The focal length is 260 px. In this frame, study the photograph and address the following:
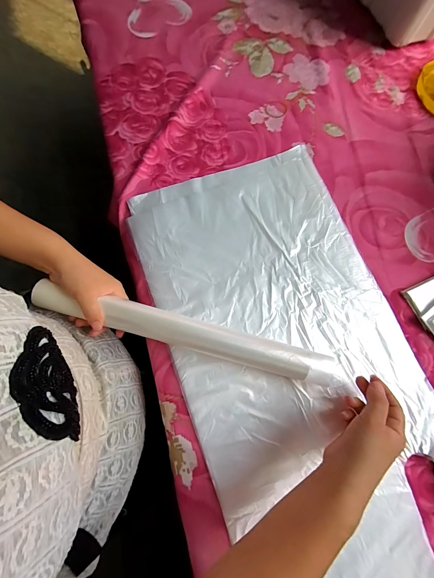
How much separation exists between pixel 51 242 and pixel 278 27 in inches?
23.41

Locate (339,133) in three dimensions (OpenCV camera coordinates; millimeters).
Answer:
(215, -274, 458)

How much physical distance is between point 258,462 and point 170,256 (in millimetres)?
299

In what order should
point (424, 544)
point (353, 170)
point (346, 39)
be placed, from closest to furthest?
point (424, 544) < point (353, 170) < point (346, 39)

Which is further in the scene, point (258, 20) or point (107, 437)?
point (258, 20)

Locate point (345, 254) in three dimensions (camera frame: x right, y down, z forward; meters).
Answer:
(0.196, -0.053, 0.397)

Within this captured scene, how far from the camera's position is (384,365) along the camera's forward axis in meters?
0.356

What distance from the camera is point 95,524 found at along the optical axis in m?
0.313

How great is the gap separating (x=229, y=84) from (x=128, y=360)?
0.514 meters

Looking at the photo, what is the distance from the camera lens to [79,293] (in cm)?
31.0

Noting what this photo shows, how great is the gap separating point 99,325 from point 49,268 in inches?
3.71

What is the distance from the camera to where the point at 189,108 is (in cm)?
45.5

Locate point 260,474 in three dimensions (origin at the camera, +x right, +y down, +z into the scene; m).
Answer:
(0.053, 0.229, 0.322)

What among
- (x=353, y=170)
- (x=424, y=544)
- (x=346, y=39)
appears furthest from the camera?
(x=346, y=39)

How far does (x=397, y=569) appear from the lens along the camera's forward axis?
294mm

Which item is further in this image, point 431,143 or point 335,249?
point 431,143

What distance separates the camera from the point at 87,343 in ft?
1.149

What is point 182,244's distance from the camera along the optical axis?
1.299 ft

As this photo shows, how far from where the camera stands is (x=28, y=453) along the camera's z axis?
18.9 cm

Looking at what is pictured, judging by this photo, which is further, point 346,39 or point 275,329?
point 346,39

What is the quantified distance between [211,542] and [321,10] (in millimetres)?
892

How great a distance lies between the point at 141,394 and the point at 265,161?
0.421 meters

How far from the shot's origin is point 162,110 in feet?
1.523
